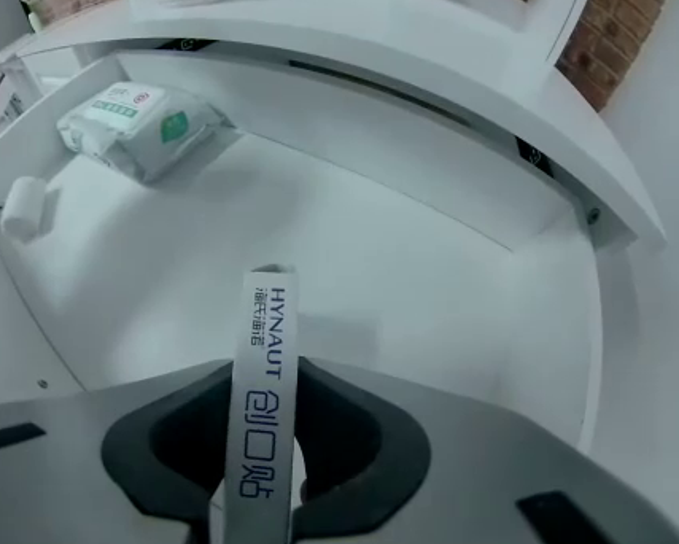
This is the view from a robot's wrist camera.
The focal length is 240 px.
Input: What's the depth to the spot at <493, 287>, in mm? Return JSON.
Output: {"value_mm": 208}
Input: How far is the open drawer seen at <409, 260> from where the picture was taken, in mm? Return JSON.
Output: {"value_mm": 200}
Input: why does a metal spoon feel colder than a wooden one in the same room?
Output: metal conducts heat away from your hand faster than wood does, so it feels colder even at the same temperature.
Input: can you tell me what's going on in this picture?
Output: a gripper is holding a slim white box with blue lettering over an open white drawer that has a soft-looking pack and a small white cylinder inside.
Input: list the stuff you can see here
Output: a slim white box, a gripper, a white drawer, a white and green pack, a small white cylinder and a bit of brick wall.
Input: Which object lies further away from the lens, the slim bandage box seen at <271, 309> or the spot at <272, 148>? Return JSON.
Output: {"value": "spot at <272, 148>"}
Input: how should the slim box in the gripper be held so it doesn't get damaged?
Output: grip it gently by its sides, since squeezing too hard could crush the thin box.
